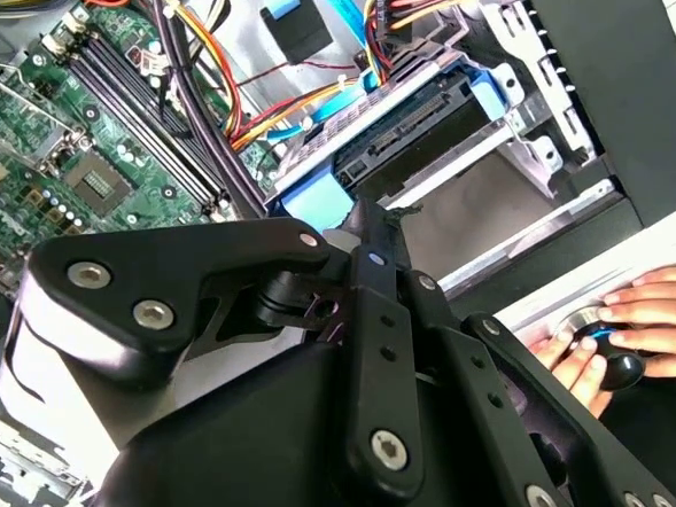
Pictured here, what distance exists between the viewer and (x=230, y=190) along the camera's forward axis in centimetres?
27.6

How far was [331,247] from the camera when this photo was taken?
12.7 cm

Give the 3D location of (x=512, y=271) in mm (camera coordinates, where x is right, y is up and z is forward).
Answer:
(77, -8, 200)

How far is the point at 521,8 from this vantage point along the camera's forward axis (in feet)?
0.51

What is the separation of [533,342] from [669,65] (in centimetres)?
32.6

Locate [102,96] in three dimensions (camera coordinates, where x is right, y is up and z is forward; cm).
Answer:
(-16.3, 10.9, 31.4)

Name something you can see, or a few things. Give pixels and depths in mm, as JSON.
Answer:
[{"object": "round knob", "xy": [598, 336], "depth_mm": 397}, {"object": "green motherboard", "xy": [77, 160], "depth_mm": 338}]

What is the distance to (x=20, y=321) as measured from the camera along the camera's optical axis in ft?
0.24

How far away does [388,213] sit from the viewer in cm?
16.2

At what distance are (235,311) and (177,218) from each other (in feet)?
0.90

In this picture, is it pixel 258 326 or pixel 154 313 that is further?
pixel 258 326

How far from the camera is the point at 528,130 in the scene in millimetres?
193

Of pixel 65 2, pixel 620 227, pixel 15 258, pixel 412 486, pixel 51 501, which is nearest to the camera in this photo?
pixel 412 486

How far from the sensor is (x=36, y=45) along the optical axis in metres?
0.31

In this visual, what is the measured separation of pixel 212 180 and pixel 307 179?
0.16m

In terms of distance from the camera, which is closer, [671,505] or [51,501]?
[671,505]

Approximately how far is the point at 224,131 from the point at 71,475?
0.28 metres

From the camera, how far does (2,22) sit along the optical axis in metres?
0.30
